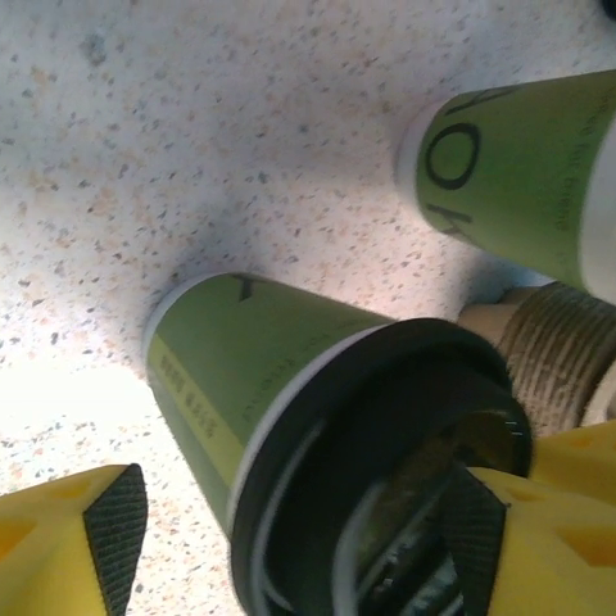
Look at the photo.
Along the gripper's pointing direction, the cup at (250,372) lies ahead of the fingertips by 1.3 inches.
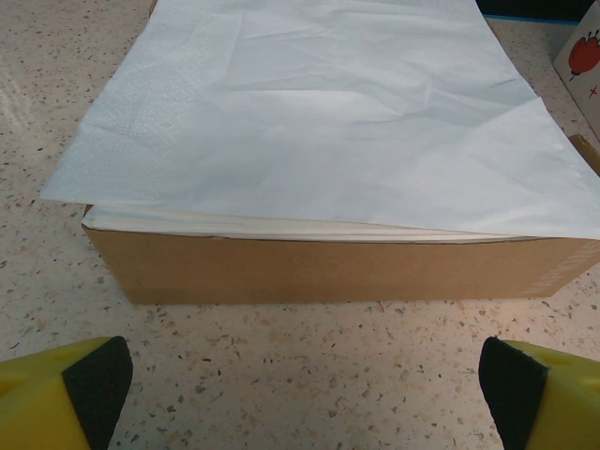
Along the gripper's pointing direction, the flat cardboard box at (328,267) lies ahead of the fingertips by 2.0 inches.
